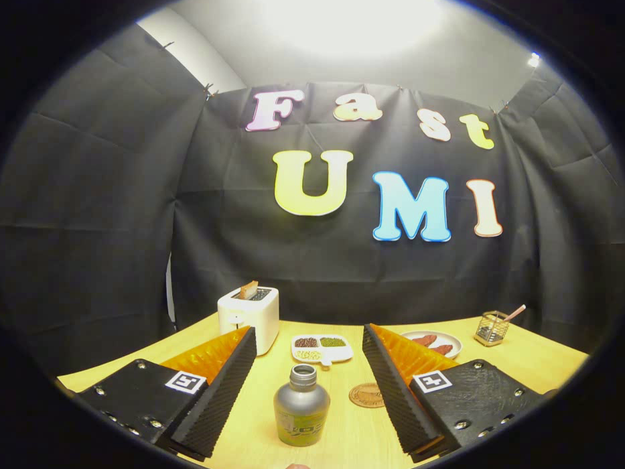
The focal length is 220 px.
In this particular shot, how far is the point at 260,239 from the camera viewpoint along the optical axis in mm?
781

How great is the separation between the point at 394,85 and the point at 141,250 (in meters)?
1.58

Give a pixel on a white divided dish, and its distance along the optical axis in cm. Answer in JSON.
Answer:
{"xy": [320, 348], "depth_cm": 49.0}

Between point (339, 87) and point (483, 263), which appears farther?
point (339, 87)

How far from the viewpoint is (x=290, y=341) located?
54.6 centimetres

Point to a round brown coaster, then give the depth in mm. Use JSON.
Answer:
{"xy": [367, 395], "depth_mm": 291}

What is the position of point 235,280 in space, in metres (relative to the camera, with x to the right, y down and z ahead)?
(-0.291, 0.196, 0.775)

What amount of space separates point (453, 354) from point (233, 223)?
0.86 meters

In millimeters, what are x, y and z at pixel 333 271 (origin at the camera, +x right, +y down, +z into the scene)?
(75, 149, 757)

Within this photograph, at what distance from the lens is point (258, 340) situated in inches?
17.36

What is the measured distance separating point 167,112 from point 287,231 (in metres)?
0.86

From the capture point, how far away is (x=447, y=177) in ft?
2.54

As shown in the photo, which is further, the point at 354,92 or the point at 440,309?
the point at 354,92

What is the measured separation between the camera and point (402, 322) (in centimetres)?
72.5

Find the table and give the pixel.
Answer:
[338, 442]

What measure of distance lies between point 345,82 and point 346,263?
104.5 cm

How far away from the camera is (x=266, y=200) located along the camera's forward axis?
0.79m

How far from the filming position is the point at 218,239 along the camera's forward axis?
2.598 ft

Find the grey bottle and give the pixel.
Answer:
(302, 412)

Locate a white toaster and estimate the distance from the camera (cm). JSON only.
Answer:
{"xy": [250, 313], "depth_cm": 43.4}

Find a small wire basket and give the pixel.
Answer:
(492, 328)

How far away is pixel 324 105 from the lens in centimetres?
84.8
